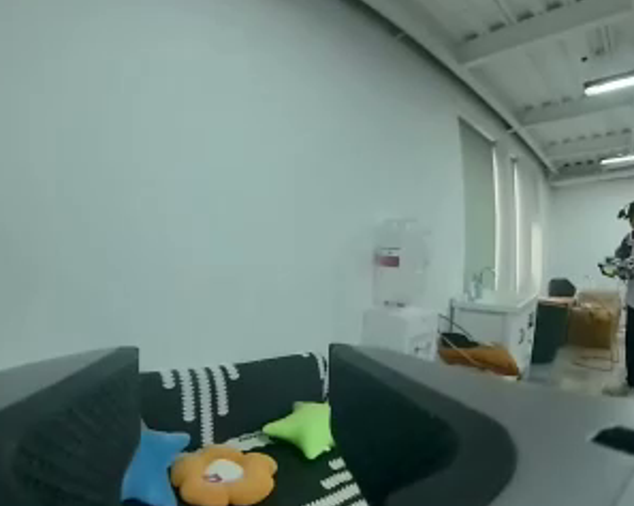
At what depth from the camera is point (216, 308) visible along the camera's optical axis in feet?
4.146

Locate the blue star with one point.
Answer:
(152, 466)

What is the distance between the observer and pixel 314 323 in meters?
1.633

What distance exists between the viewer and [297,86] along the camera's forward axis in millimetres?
1532

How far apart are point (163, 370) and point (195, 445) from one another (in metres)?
0.304

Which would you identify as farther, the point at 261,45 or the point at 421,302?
the point at 421,302

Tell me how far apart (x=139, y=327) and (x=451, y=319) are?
2.375m

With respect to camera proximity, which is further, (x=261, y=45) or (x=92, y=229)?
(x=261, y=45)

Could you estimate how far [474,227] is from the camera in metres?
3.101

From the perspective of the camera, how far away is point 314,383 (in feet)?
5.062

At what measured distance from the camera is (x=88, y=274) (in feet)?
3.036

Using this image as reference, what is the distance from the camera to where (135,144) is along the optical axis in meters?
1.007

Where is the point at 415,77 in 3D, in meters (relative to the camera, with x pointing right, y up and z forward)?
(0.839, 1.356, 2.367)

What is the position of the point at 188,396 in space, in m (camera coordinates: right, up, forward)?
(-0.448, -0.547, 1.118)

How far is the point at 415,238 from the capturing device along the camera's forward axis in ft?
5.907

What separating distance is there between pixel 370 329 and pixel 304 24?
1769 mm

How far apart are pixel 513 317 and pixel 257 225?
2119 mm

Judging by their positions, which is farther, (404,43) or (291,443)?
(404,43)
